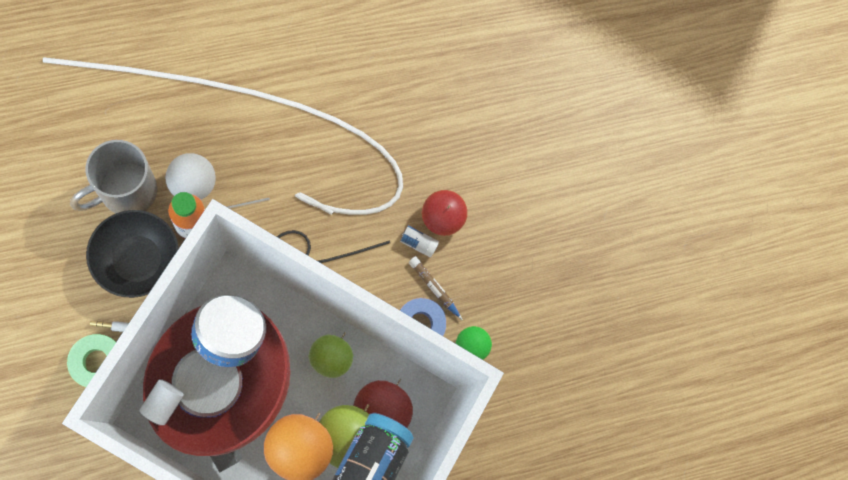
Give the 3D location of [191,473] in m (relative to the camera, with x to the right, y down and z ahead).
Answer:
(-0.297, 0.299, 1.222)

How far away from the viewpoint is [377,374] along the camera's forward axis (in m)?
1.326

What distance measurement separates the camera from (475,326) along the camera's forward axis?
1330mm

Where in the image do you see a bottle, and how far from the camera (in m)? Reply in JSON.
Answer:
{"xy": [185, 212], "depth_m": 1.213}

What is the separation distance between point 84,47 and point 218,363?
1.755 ft

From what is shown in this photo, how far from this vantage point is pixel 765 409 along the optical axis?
4.591 feet

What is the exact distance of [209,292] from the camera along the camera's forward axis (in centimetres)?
131.6

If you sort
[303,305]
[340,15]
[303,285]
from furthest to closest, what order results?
1. [340,15]
2. [303,305]
3. [303,285]

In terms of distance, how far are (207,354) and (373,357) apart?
271mm

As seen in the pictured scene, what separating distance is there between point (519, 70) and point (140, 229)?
60.6cm

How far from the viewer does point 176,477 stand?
1054 mm

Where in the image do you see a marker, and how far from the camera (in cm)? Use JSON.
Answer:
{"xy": [434, 286], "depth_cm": 135.3}

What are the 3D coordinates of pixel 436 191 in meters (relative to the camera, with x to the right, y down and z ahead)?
(0.018, -0.069, 1.359)

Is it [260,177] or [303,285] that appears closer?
[303,285]

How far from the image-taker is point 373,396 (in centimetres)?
124.6

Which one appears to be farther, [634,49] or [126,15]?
[634,49]

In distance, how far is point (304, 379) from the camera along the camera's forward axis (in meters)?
1.310

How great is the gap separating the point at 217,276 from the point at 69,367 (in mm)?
225

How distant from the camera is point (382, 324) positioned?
1196 millimetres
